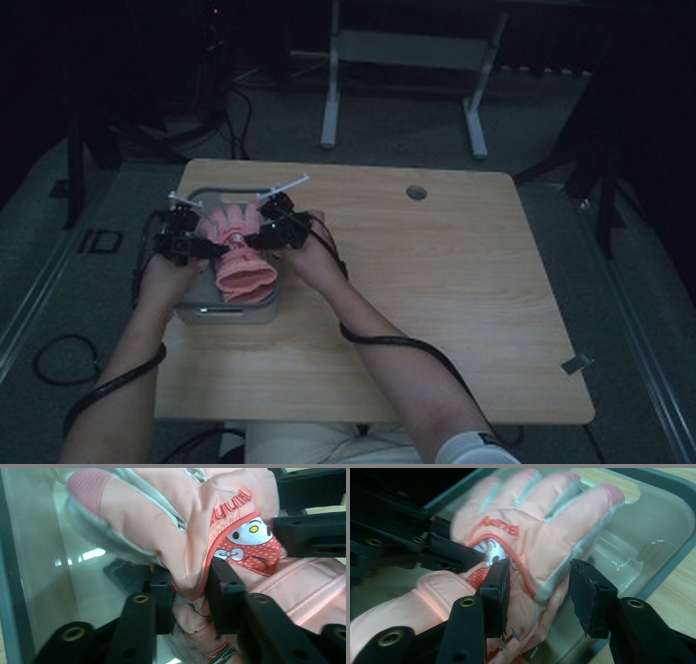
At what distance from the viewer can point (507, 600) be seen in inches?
3.33

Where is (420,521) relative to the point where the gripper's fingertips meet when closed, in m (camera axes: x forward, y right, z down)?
(0.022, -0.088, -0.043)

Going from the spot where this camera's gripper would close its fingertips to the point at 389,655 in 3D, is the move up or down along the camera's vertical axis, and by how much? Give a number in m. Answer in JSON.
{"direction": "down", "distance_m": 0.016}

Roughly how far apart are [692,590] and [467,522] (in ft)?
0.729

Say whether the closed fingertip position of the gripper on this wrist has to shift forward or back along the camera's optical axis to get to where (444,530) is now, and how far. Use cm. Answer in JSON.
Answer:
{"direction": "forward", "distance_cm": 2.5}

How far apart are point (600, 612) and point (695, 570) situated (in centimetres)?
18.6

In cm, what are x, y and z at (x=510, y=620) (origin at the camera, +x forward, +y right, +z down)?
(10.1, -0.7, 3.1)

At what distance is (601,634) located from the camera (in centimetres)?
7.7

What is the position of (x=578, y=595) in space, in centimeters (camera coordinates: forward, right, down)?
(8.8, 2.8, 1.4)

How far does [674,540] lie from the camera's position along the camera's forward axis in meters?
0.144

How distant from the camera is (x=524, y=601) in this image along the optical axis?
0.105m

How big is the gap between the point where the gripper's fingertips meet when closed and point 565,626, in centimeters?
9.2

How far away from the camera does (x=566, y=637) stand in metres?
0.175

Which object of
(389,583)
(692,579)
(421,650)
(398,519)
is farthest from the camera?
(389,583)

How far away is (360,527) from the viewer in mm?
84

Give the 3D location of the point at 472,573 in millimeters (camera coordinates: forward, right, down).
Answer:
(110, -31, 5)

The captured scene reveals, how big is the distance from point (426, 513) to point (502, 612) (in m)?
0.107

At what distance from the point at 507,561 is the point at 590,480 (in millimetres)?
162

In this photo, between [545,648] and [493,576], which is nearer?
[493,576]

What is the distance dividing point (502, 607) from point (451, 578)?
0.041 m

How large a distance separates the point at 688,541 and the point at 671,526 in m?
0.050

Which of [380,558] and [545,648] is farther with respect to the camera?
[545,648]

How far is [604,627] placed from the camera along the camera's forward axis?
0.076m

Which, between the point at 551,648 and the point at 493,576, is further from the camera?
the point at 551,648

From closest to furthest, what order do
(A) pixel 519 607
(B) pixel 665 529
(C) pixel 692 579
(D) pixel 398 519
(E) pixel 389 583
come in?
1. (A) pixel 519 607
2. (D) pixel 398 519
3. (B) pixel 665 529
4. (C) pixel 692 579
5. (E) pixel 389 583

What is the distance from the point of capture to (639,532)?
0.606ft

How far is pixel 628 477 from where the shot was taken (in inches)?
6.11
